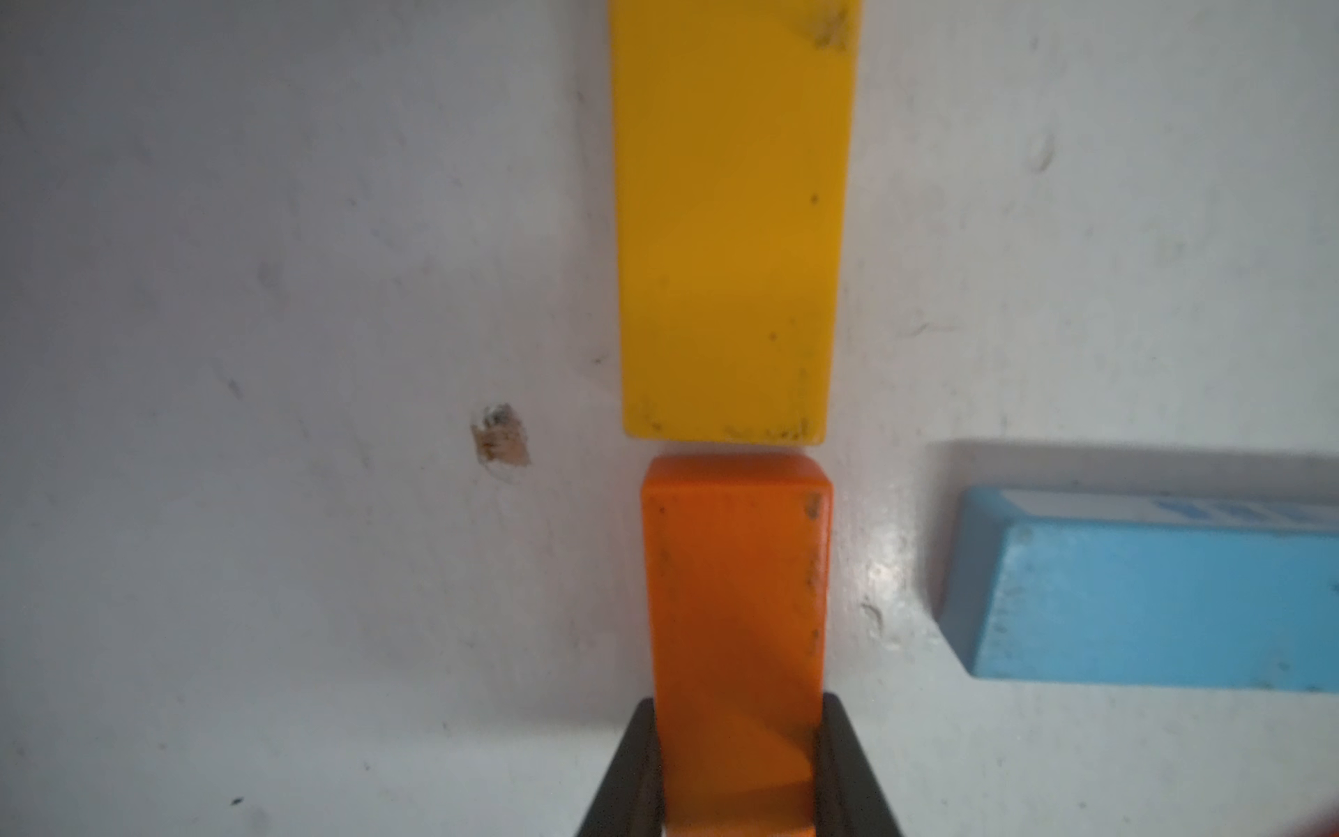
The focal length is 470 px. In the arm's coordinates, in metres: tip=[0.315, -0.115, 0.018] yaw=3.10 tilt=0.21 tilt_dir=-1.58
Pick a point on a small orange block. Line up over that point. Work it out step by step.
Small orange block: at (735, 616)
Going straight down, the gripper lands at: (710, 712)
Error right in the picture ≈ 0.004 m
Error up in the picture ≈ 0.032 m
Picture right, in the arm's axes = (cos(yaw), sin(yaw)) = (cos(3.10), sin(3.10)) = (-0.999, 0.042)
Picture up, in the arm's axes = (-sin(yaw), cos(yaw)) = (-0.042, -0.999)
Move = error right × picture right + error up × picture up = 0.004 × (-0.999, 0.042) + 0.032 × (-0.042, -0.999) = (-0.005, -0.032) m
Goal = tip + move = (0.315, -0.115) + (-0.005, -0.032) = (0.310, -0.147) m
Length of the move = √((-0.005)² + (-0.032)²) = 0.032 m
Lined up before moving (within 0.02 m)? 0.032 ≥ 0.02, so no
